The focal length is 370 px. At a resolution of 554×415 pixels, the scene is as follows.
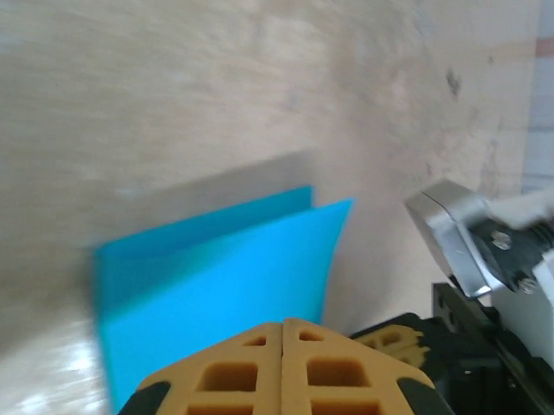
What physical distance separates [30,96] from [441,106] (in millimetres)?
259

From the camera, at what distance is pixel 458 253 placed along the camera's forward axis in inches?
5.54

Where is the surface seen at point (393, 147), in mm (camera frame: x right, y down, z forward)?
(69, -35, 216)

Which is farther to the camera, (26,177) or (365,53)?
(365,53)

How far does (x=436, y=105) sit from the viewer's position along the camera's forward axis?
25.5cm

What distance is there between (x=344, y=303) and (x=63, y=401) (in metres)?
0.137

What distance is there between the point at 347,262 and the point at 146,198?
12.1cm

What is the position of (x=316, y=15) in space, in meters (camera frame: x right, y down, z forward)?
(0.016, -0.079, 0.149)

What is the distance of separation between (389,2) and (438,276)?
8.62 inches

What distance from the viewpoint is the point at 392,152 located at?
0.707 ft

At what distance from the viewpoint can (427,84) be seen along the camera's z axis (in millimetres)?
241

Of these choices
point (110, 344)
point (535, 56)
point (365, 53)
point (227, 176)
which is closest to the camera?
point (110, 344)

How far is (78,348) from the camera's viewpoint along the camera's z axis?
0.097 m

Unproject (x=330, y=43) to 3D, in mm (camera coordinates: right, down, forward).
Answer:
(23, -71, 158)

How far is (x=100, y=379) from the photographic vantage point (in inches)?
4.03

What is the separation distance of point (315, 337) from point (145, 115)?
2.90 inches

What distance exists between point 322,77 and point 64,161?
10.9 cm

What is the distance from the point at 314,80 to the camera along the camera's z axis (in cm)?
15.3

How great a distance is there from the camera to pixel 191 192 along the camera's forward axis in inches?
4.57

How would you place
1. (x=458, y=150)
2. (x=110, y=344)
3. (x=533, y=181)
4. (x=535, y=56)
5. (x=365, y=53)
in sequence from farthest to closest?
(x=533, y=181)
(x=535, y=56)
(x=458, y=150)
(x=365, y=53)
(x=110, y=344)

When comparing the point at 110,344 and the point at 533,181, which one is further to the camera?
the point at 533,181

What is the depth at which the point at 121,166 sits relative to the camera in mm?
99

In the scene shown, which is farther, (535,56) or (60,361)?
(535,56)
